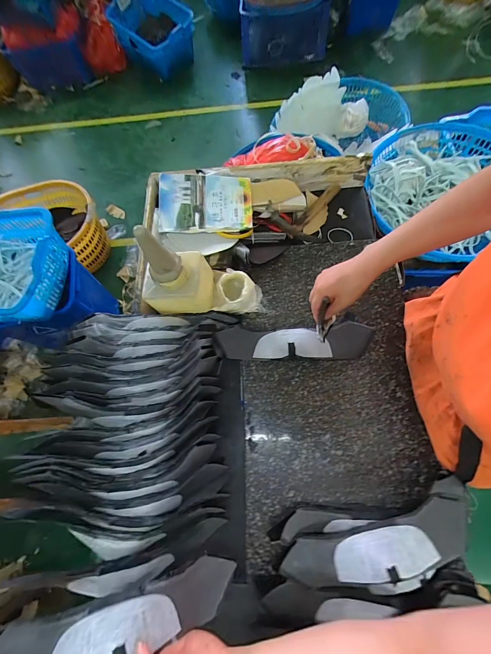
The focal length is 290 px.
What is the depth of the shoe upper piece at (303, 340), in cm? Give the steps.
Edges: (216, 340), (370, 340)
Real span ≈ 31.5 cm
Span in pixels = 370 - 216 = 154 px
Distance from the camera = focal length × real span / span in pixels = 290 × 31.5 / 154 = 59.3 cm
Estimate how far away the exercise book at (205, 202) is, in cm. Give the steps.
Edges: (158, 202), (251, 202)
Real span ≈ 21.8 cm
Span in pixels = 251 - 158 = 93 px
Distance from the camera = focal length × real span / span in pixels = 290 × 21.8 / 93 = 68.0 cm
